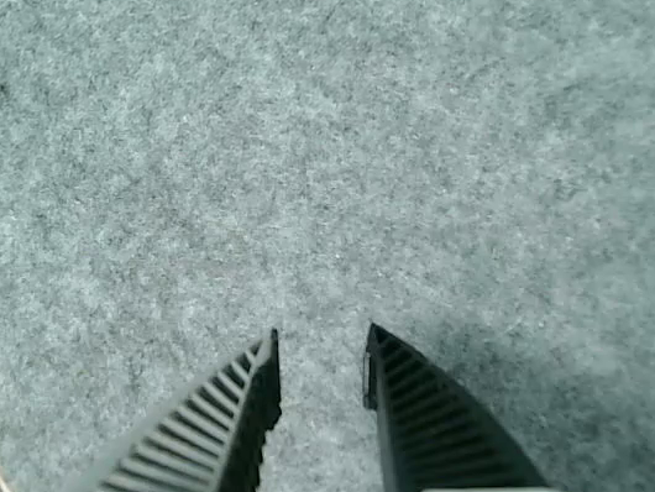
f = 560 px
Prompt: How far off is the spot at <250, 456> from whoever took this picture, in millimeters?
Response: 98 millimeters.

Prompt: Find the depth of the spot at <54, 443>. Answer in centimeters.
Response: 16.7 centimeters.

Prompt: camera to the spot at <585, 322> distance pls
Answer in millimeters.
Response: 138 millimeters.

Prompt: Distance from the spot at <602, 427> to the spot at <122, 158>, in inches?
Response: 6.2 inches.

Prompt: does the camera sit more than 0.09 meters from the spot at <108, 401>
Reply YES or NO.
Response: YES.

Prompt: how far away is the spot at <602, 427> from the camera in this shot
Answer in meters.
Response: 0.133 meters.

